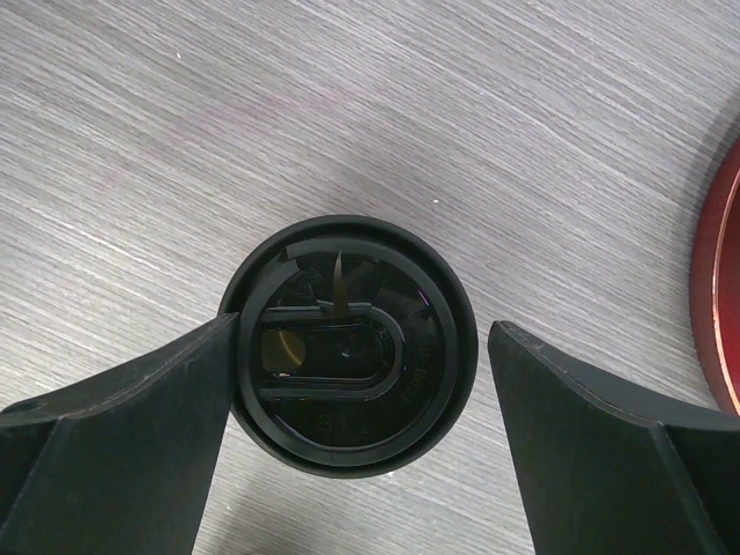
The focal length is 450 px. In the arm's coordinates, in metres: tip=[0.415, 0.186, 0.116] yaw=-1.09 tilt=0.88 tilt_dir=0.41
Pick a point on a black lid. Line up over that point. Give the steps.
Black lid: at (359, 353)
Where the gripper would land: (363, 331)
Error right in the image ≈ -0.002 m
Error up in the image ≈ -0.006 m
Image right, in the arm's axes = (cos(yaw), sin(yaw)) = (cos(-1.09), sin(-1.09)) = (0.462, -0.887)
Image up, in the arm's axes = (-sin(yaw), cos(yaw)) = (0.887, 0.462)
Move = error right * image right + error up * image up = -0.002 * (0.462, -0.887) + (-0.006) * (0.887, 0.462) = (-0.006, -0.001) m
Goal = tip + move = (0.415, 0.186) + (-0.006, -0.001) = (0.409, 0.185) m
Distance to move = sqrt((-0.006)^2 + (-0.001)^2) = 0.006 m
Already lined up (within 0.02 m)? 0.006 < 0.02, so yes
